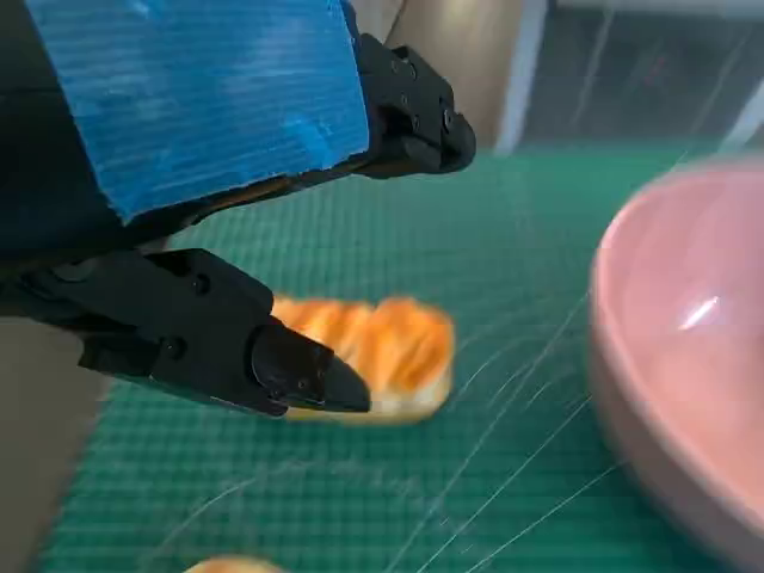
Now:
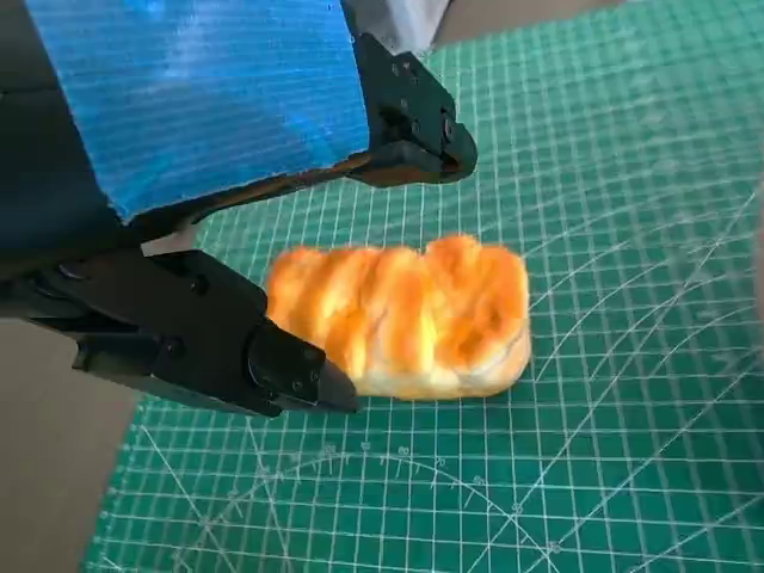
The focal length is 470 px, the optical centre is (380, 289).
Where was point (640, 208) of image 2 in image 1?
[516, 299]
